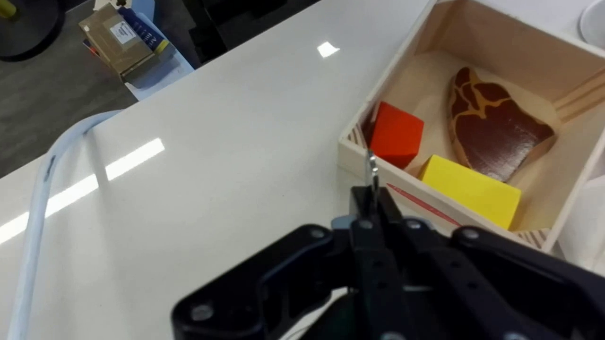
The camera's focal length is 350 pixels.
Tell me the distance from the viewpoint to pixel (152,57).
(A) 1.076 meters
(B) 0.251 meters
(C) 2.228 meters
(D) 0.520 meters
A
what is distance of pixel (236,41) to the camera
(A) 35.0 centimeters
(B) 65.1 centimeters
A
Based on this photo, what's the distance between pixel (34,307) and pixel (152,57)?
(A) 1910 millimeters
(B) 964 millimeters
B
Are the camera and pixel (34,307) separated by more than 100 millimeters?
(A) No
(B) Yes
B
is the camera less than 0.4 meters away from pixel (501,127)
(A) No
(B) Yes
B
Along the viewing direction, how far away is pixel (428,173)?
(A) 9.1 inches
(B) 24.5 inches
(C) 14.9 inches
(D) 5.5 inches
A
